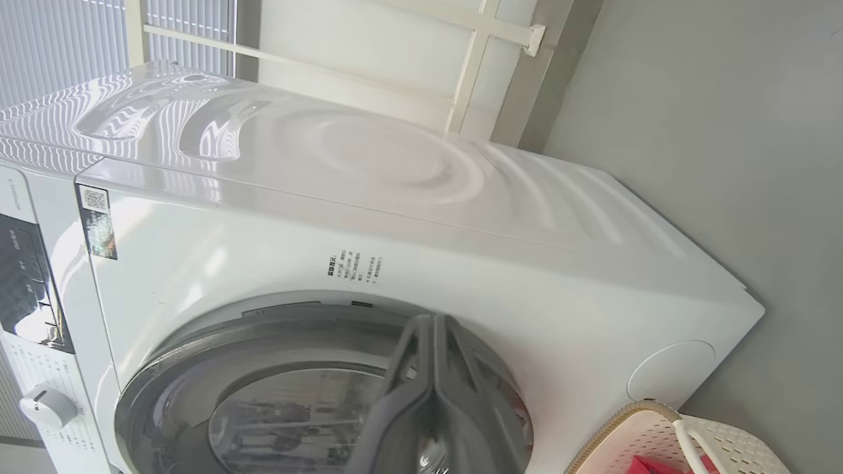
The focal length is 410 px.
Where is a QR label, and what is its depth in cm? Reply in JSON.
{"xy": [97, 212], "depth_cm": 34.4}
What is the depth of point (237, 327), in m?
0.382
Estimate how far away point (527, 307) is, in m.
0.419
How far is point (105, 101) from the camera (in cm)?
47.7
